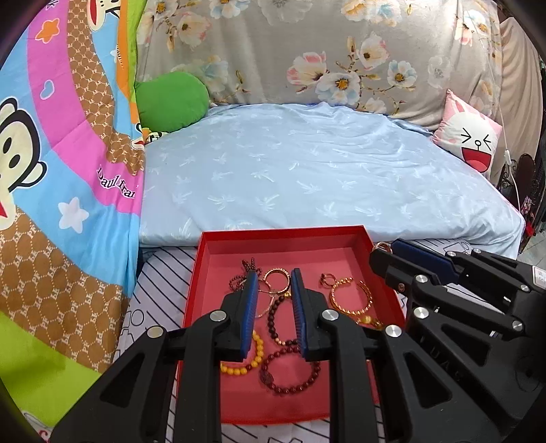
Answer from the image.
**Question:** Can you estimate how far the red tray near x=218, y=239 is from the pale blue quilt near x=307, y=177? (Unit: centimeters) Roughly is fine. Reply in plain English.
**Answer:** Estimated: 22 centimetres.

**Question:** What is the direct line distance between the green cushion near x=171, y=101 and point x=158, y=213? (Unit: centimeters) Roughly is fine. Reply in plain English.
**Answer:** About 58 centimetres.

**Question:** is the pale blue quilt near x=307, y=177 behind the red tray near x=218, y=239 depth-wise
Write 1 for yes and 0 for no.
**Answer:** 1

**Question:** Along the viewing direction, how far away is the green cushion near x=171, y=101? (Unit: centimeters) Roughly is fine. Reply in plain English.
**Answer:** Estimated at 64 centimetres.

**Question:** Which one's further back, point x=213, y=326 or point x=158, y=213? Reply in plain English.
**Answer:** Point x=158, y=213.

